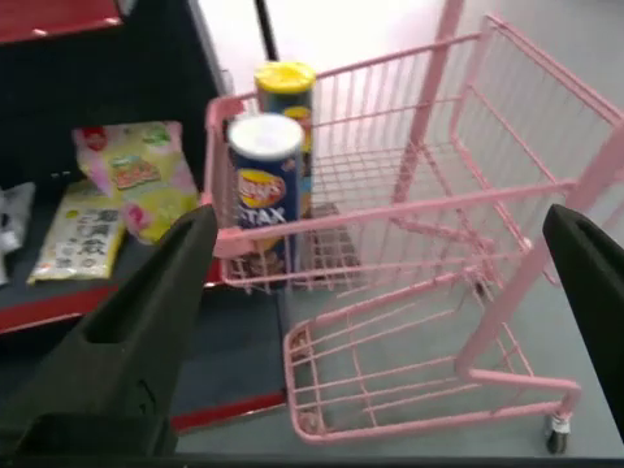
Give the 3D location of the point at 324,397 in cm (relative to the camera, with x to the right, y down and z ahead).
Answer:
(2.9, 38.9, 101.6)

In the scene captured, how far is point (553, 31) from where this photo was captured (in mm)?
2338

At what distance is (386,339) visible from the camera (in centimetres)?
111.2

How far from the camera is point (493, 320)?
54.5 centimetres

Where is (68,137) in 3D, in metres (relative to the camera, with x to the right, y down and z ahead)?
(-0.458, -0.182, 0.838)

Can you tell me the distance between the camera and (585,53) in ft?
7.034

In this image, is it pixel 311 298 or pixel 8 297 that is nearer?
pixel 8 297

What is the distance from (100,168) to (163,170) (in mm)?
99

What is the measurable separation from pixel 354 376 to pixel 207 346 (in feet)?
1.209

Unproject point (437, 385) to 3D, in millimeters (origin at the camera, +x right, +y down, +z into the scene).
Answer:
(305, 371, 1022)

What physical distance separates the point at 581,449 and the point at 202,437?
0.877 meters

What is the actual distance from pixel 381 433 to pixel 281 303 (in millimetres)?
399

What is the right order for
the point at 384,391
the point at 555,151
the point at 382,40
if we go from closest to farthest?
the point at 384,391 < the point at 555,151 < the point at 382,40

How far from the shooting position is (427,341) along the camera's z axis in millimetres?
1101

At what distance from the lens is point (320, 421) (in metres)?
0.915

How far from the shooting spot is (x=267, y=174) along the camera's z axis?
394 millimetres

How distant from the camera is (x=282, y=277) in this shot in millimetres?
496

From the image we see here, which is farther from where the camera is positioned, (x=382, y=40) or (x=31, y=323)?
(x=382, y=40)

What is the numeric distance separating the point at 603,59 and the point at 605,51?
0.100 meters

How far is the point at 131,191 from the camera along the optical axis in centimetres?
70.0

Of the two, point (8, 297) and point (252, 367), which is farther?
point (252, 367)

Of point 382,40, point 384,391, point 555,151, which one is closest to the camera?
point 384,391

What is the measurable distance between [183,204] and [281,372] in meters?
0.490
